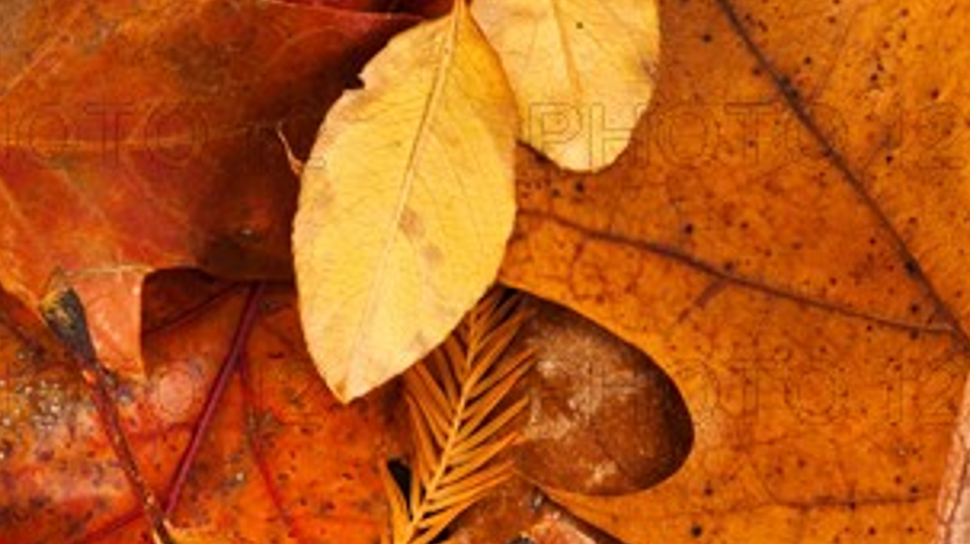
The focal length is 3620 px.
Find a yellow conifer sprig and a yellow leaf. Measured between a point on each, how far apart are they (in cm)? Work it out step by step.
Yellow conifer sprig: pixel (452, 440), depth ≈ 48.0 cm
Yellow leaf: pixel (404, 203), depth ≈ 46.6 cm
Gap in the image plane ≈ 3.0 cm
Depth gap = 48.0 - 46.6 = 1.4 cm
Total distance = sqrt(gap in the image plane^2 + depth gap^2) = sqrt(3.0^2 + 1.4^2) = 3.3 cm
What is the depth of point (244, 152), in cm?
47.2
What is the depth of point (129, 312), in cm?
47.5
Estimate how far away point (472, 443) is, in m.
0.48
